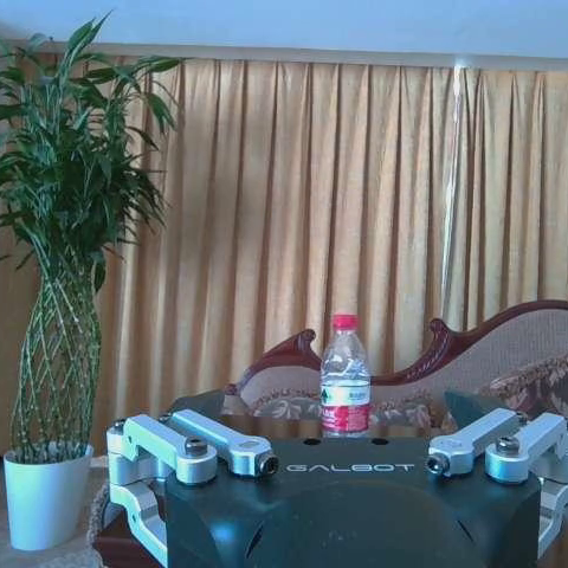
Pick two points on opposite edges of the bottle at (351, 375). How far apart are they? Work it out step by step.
Actual size ≈ 6.4 cm
Opposite edges: (321, 375), (370, 375)
Size in the image = 370 − 321 = 49 px
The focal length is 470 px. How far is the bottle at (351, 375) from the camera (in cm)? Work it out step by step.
Depth = focal length × actual size / size in the image = 470 × 6.4 / 49 = 61.4 cm
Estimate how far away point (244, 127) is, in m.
2.614
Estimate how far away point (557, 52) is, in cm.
228.5
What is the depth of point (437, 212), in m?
2.561
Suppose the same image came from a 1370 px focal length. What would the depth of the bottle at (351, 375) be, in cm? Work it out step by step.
Depth = focal length × actual size / size in the image = 1370 × 6.4 / 49 = 178.9 cm
